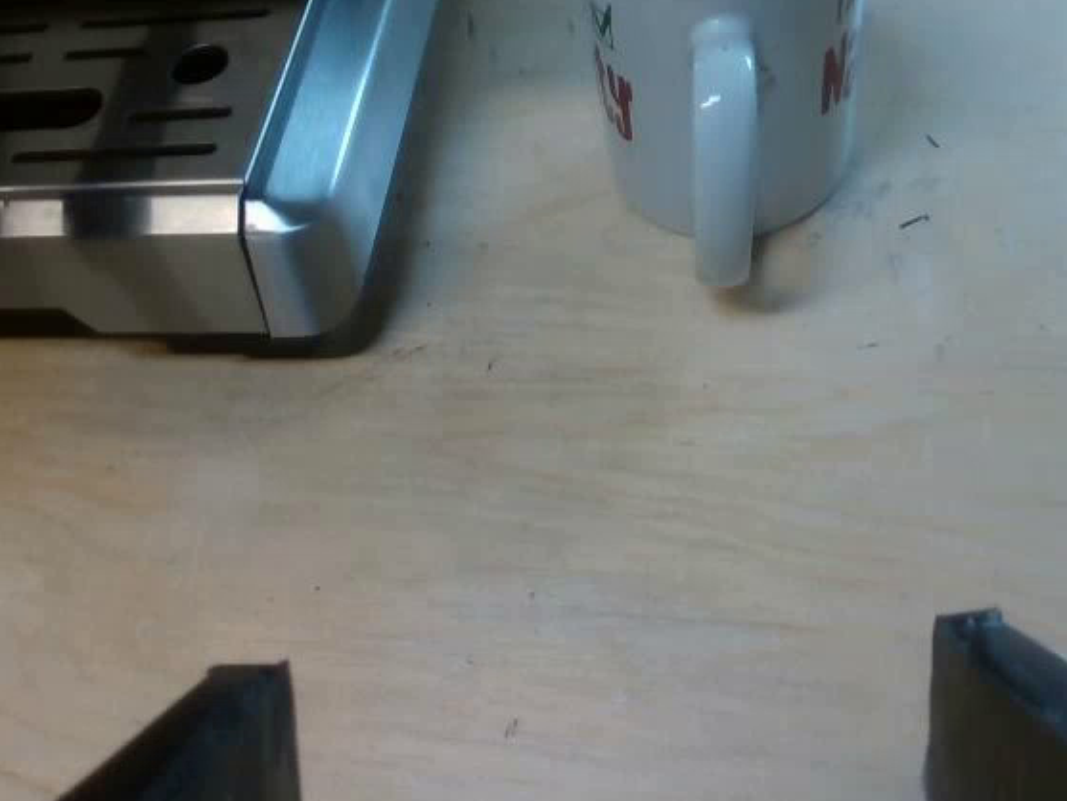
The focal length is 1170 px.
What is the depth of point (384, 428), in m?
0.353
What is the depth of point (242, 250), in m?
0.335
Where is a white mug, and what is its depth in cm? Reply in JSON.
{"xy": [728, 104], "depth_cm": 30.2}
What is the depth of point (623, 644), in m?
0.304
